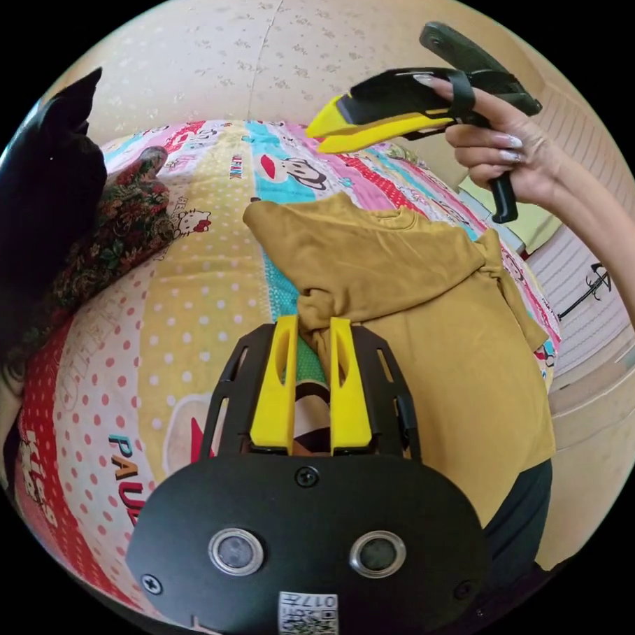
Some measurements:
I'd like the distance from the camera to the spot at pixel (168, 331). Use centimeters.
15 centimeters

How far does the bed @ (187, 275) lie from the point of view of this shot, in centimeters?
19 centimeters

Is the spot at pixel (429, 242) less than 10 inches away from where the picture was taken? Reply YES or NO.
NO

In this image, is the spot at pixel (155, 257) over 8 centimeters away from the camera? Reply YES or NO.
YES

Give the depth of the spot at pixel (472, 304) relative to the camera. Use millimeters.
310 millimeters

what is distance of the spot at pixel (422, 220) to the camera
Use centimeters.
46 centimeters

